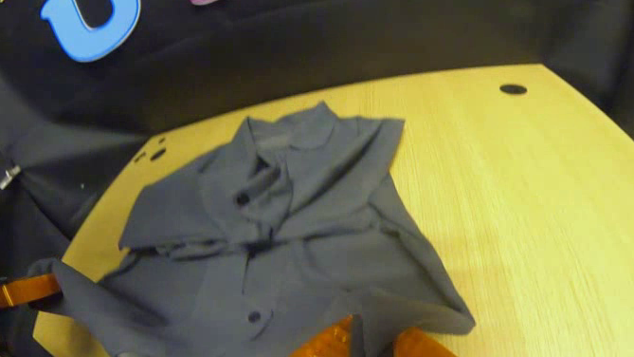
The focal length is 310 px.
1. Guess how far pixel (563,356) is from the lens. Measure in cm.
13.2
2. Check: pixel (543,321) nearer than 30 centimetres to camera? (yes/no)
yes
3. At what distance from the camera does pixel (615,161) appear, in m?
0.249
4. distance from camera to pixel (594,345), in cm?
12.3
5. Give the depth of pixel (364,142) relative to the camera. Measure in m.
0.391
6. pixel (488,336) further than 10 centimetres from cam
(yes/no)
yes
